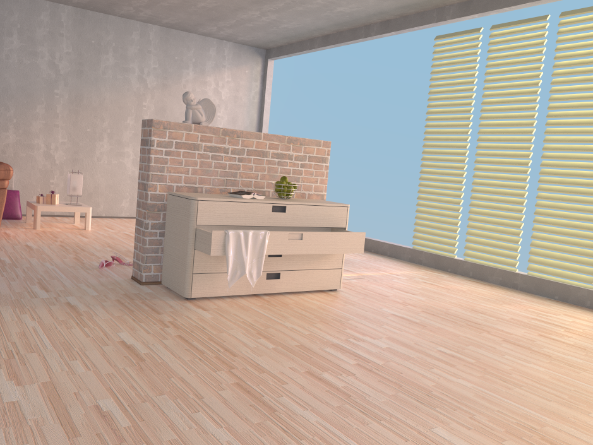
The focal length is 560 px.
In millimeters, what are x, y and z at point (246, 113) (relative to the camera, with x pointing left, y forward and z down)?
(708, 7928, -1550)

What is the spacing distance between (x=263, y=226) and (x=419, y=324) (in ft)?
3.82

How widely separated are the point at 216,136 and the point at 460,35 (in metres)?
2.73

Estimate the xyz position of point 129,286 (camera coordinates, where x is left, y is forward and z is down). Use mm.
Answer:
(1053, 3519, 401)

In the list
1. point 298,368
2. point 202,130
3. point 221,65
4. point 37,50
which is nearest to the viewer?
point 298,368

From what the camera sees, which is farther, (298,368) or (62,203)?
(62,203)

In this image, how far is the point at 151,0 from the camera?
5.96 metres

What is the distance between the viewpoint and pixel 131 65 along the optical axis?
22.8 feet

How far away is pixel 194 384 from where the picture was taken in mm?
2077

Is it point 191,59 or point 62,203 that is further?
point 191,59

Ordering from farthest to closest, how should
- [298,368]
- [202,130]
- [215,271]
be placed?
[202,130], [215,271], [298,368]

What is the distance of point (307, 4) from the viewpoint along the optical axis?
5610 millimetres

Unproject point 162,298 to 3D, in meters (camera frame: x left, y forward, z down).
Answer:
(0.79, 3.30, 0.45)

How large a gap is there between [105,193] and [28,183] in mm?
886

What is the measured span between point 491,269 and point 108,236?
359 cm

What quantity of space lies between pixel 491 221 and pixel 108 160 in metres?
4.59

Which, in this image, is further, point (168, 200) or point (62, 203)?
point (62, 203)

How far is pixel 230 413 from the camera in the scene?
186 cm

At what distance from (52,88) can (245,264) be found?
4.53m

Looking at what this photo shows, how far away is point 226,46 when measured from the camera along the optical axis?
7.63 metres

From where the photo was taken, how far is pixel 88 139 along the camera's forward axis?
6.78m

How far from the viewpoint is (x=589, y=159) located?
415 cm

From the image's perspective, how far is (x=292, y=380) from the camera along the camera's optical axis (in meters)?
2.21
